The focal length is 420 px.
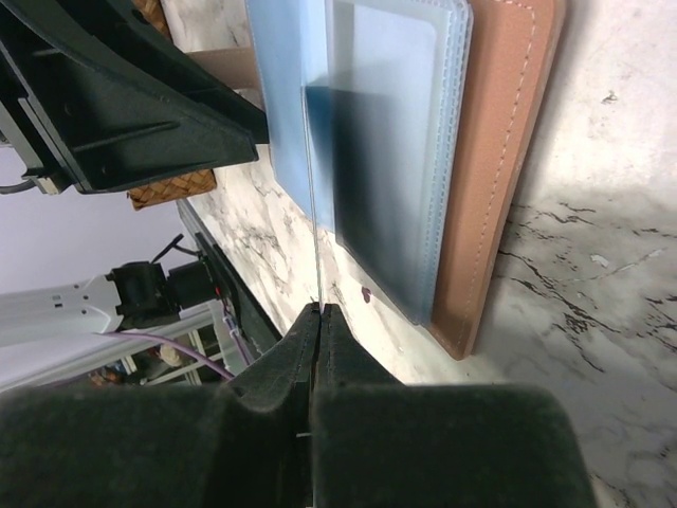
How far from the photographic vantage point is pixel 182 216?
0.82 meters

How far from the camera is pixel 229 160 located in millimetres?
197

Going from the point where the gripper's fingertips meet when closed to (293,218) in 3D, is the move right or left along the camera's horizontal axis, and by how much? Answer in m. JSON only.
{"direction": "left", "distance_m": 0.023}

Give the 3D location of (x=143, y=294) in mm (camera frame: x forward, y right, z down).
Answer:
(539, -259, 49)

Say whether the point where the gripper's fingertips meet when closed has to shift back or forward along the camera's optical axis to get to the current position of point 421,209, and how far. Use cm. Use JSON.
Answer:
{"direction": "back", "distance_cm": 3.5}

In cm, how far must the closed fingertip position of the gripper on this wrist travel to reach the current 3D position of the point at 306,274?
11.1

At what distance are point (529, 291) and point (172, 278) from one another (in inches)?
21.70

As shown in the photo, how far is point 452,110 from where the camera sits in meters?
0.09

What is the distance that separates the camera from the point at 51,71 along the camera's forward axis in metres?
0.17

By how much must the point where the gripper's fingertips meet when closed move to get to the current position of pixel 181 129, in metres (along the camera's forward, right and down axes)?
(0.039, -0.067, -0.077)

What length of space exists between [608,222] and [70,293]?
55.2 cm

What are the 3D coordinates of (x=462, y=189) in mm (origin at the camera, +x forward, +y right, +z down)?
(103, 30, -17)

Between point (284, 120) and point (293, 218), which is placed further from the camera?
point (293, 218)

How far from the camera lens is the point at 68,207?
2.406 feet

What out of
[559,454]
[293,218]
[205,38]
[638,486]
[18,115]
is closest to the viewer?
[559,454]

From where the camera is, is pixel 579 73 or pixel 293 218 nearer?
pixel 579 73

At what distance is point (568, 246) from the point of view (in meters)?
0.09

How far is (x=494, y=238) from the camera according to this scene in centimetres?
10.2

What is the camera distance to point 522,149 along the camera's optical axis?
87 millimetres

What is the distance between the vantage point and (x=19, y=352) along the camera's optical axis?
0.76 meters

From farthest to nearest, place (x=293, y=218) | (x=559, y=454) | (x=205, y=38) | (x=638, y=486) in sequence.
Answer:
1. (x=205, y=38)
2. (x=293, y=218)
3. (x=638, y=486)
4. (x=559, y=454)

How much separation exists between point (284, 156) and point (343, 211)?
0.05 meters

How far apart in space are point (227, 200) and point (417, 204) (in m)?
0.31

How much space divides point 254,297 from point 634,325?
16.18 inches

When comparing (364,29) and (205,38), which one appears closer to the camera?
(364,29)

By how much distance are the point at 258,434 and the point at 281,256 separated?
250 mm

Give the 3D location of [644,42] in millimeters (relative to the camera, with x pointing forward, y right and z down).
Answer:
(66, 49, -34)
